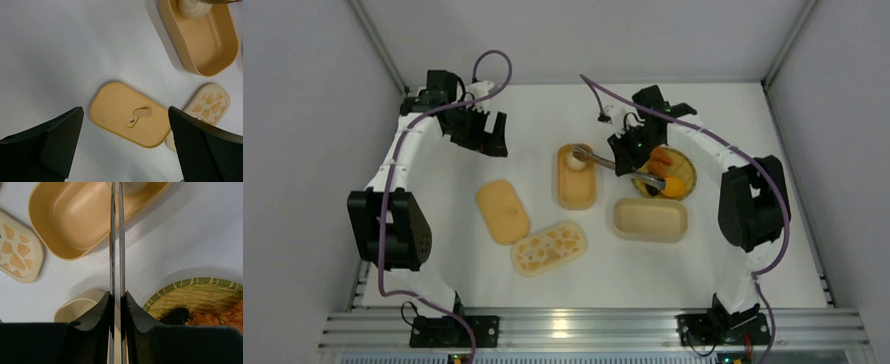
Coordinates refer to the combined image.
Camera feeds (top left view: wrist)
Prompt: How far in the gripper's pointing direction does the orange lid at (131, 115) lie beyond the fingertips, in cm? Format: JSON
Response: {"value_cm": 8.1}

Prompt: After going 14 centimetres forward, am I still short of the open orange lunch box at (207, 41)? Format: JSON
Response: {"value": true}

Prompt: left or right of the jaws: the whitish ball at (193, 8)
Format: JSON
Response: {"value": "right"}

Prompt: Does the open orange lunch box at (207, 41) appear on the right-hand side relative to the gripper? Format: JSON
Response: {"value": true}

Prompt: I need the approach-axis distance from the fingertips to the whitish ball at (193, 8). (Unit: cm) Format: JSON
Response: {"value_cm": 18.6}

